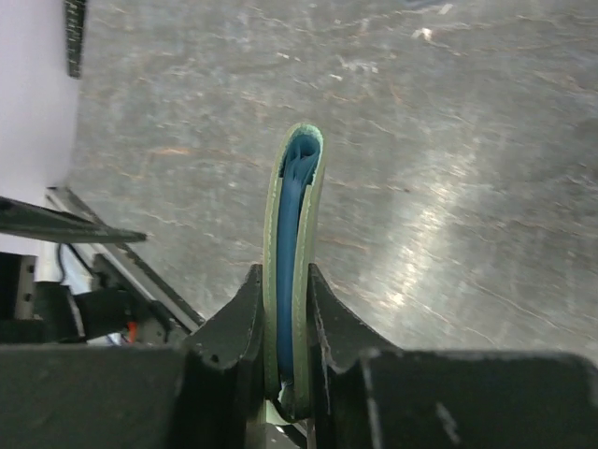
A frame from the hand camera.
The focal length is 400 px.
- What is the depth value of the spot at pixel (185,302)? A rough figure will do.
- 19 in
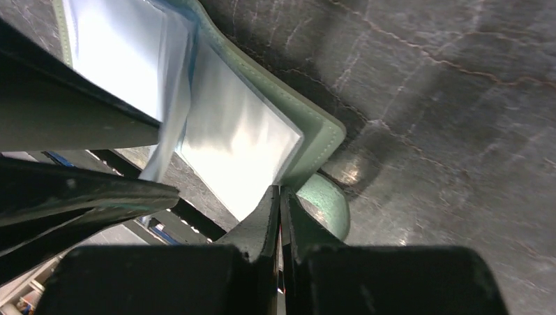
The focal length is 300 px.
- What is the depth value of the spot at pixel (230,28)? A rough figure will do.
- 5 in
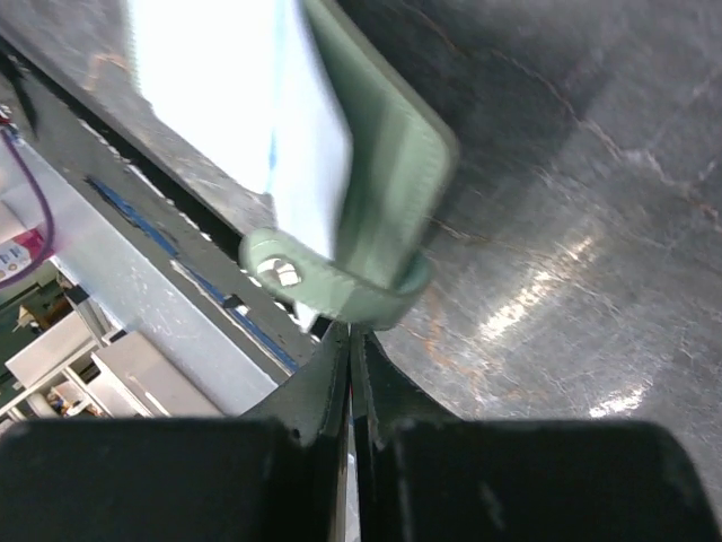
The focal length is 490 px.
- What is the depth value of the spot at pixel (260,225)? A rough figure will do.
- 9 in
